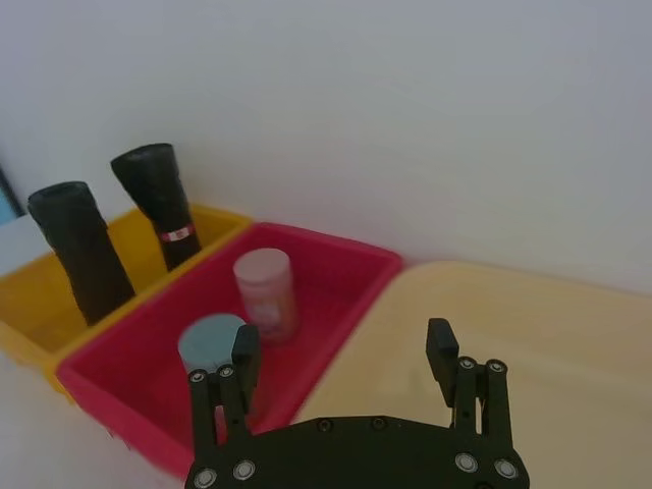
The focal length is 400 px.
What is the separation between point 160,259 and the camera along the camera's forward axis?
0.53 m

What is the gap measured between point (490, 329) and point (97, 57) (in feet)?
1.69

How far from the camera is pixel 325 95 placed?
0.34 metres

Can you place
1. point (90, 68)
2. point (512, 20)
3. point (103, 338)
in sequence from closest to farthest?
point (512, 20) < point (103, 338) < point (90, 68)

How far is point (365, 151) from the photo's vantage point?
34.7cm

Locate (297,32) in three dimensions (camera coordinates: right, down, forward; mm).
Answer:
(-24, -172, 321)

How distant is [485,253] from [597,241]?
0.08 metres

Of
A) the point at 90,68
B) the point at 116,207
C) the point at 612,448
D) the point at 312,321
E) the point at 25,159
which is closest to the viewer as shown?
the point at 612,448

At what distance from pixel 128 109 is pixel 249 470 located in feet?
1.62

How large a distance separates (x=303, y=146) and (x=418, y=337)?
206 mm

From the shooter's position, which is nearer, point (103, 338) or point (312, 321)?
point (103, 338)

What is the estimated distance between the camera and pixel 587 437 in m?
0.28

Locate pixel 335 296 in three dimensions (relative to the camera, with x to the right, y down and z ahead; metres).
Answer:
(0.009, 0.055, 0.424)

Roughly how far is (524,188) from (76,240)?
365mm

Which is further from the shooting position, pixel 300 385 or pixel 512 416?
pixel 512 416

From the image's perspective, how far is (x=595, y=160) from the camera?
255mm

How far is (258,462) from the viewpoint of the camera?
101 mm

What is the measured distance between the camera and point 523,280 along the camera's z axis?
309 mm

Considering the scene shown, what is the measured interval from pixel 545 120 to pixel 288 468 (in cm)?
26.0

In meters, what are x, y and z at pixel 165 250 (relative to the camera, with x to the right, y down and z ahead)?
(-0.178, 0.006, 0.439)

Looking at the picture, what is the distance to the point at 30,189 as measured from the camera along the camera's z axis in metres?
0.76

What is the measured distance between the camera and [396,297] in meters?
0.33

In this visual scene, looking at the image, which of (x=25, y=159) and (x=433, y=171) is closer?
(x=433, y=171)
